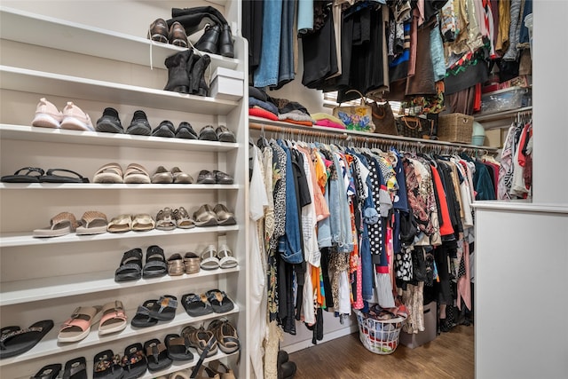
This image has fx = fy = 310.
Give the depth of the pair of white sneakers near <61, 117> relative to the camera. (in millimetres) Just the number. 1461
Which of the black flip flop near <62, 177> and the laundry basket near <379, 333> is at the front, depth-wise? black flip flop
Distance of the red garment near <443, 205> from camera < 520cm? yes
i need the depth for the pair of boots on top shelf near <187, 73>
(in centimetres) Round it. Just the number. 165
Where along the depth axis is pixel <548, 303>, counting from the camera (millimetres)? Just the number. 1324
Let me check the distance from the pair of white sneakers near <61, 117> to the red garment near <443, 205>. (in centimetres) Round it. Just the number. 239
